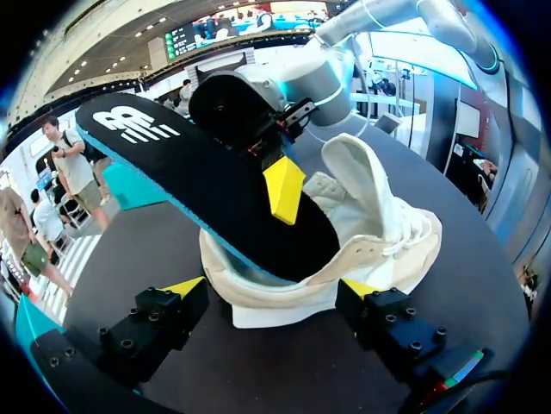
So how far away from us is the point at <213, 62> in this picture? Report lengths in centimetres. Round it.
Roughly 484 centimetres from the viewpoint.
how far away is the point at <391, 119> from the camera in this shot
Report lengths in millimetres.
The point at <391, 119> sits about 963 millimetres away.
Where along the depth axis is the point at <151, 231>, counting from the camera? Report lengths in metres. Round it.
0.32 metres from the camera.
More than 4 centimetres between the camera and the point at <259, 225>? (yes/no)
yes
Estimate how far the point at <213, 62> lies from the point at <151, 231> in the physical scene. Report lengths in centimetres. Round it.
roughly 747 centimetres
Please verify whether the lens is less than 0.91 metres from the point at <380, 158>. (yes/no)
yes
